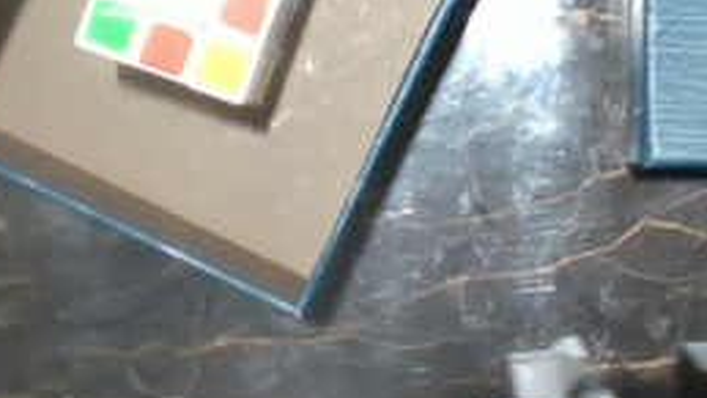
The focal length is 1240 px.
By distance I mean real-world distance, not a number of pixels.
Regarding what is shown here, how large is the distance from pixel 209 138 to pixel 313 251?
5.4 centimetres

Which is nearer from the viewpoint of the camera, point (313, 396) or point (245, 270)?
point (245, 270)

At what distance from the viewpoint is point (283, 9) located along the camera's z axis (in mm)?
387

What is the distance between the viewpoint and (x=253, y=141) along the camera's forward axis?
0.436 m

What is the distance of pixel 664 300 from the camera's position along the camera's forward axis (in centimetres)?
43.2

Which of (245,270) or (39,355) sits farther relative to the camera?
(39,355)

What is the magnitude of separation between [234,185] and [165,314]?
0.169ft

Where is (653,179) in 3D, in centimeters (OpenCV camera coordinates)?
(10.5, -0.7, 43.0)

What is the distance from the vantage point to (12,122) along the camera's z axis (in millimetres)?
441

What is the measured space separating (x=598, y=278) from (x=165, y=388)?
0.156m

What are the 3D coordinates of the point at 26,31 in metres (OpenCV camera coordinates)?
(-0.115, -0.059, 0.439)

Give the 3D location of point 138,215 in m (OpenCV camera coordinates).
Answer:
(-0.068, 0.005, 0.397)

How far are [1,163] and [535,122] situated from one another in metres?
0.178

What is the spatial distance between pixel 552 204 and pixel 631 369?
63 millimetres

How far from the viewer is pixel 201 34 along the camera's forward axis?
0.378 m

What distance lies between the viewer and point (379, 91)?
43.3 cm

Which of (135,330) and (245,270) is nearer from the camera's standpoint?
(245,270)

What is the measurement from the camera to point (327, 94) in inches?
17.08

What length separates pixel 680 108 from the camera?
39.7cm

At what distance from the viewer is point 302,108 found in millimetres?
434

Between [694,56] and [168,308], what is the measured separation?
0.658 ft
